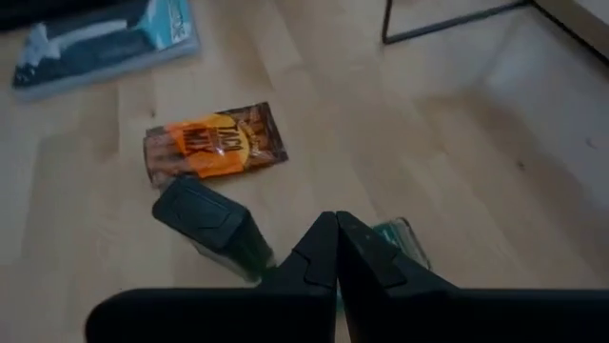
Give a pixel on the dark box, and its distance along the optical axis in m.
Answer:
(204,220), 0.179 m

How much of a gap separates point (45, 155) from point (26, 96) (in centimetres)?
10.1

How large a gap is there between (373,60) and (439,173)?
0.519 ft

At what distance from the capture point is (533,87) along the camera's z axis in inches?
12.60

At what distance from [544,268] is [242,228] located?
22.5 centimetres

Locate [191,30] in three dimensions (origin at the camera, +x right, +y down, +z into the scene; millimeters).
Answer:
(-145, -180, 385)

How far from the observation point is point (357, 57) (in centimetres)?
36.0

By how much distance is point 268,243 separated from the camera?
0.25 m

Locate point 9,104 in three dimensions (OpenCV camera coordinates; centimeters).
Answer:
(-35.1, -8.1, 36.1)

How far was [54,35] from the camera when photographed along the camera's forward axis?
408 mm

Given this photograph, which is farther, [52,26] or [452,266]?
[52,26]

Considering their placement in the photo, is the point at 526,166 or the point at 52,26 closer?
the point at 526,166

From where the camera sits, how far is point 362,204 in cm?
26.6

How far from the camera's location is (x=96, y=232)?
269 millimetres

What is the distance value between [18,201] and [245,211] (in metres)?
0.26

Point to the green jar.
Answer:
(399, 238)

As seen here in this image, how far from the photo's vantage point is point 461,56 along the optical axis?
34.9 cm

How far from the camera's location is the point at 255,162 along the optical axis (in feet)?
0.95

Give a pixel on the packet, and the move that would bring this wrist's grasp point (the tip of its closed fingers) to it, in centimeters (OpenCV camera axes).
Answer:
(214, 143), offset (-9.8, -4.7, 18.4)

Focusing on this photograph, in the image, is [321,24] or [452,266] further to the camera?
[321,24]
